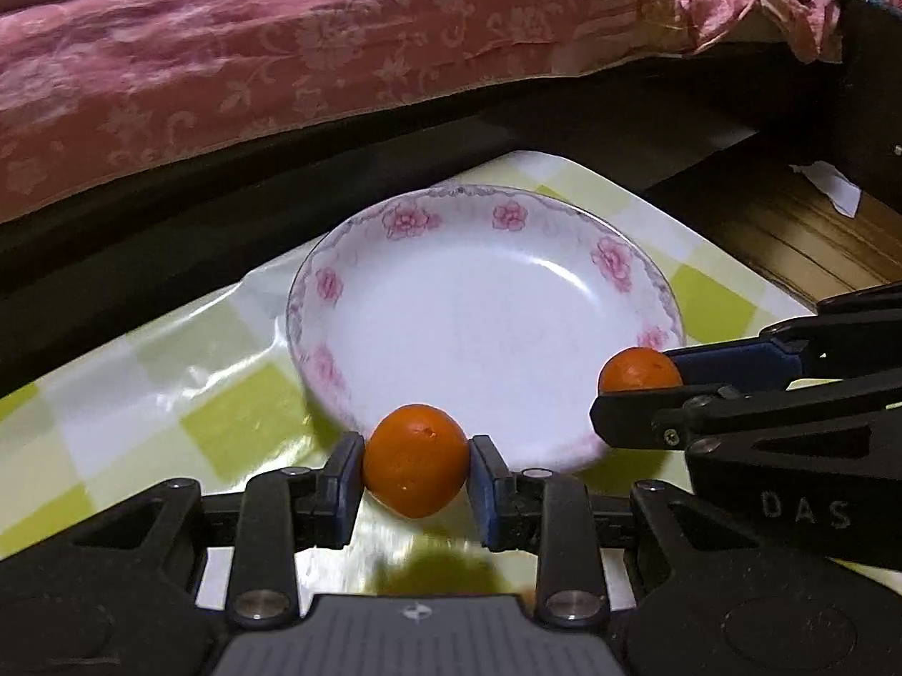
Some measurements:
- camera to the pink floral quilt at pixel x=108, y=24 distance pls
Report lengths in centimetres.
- The depth is 20.4 cm.
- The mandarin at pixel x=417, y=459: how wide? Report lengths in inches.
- It's about 1.2 in across.
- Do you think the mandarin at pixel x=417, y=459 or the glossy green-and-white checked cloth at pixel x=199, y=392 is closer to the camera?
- The mandarin, it seems.
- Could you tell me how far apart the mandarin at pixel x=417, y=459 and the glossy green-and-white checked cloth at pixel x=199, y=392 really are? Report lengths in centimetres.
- Looks like 14.2 cm.
